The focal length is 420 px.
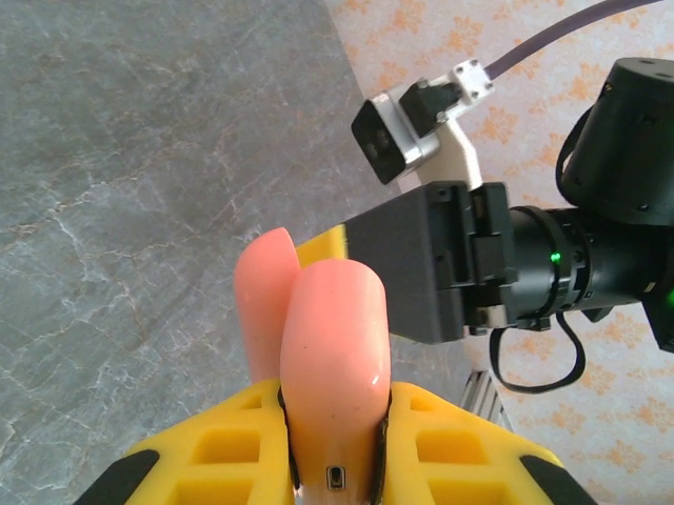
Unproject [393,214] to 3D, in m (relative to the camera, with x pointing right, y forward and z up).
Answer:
(0.023, 0.153, 0.015)

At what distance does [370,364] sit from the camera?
0.232 feet

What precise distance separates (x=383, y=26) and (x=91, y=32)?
494 millimetres

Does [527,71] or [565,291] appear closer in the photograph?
[565,291]

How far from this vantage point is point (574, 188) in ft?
0.66

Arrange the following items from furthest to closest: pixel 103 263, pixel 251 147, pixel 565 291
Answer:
pixel 251 147 → pixel 103 263 → pixel 565 291

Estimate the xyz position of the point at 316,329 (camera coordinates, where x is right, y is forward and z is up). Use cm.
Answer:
(-0.3, 7.3, -1.3)

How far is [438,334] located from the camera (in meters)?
0.15

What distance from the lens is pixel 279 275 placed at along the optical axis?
91mm

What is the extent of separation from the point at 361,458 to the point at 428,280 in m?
0.09

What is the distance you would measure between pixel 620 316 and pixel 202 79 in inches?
25.28

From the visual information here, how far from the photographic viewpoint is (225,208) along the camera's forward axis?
13.53 inches

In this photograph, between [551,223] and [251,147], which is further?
[251,147]

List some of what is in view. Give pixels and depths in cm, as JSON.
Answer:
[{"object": "pink case", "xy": [335, 347], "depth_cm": 7.1}]

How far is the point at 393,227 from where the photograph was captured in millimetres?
153

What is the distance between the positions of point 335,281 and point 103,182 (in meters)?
0.24

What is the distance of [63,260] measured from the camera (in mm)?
233

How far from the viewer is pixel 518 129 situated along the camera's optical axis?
60.6 centimetres
